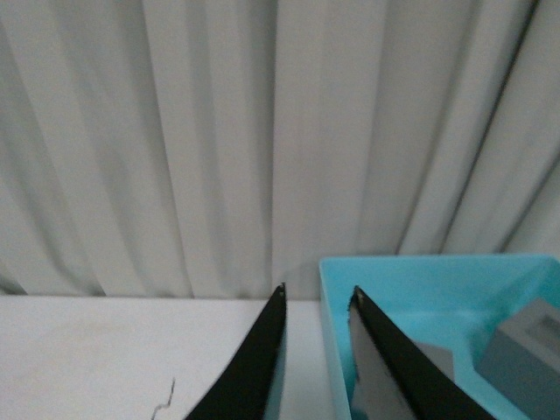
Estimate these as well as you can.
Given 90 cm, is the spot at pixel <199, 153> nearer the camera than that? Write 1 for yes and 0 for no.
1

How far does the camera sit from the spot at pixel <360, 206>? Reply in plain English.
Looks like 42.2 cm.

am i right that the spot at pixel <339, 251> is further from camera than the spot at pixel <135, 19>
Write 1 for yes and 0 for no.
1

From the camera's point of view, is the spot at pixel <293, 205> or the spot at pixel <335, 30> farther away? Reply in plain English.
The spot at pixel <293, 205>, I'd say.

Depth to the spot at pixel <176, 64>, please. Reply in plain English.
32.0 cm or so.

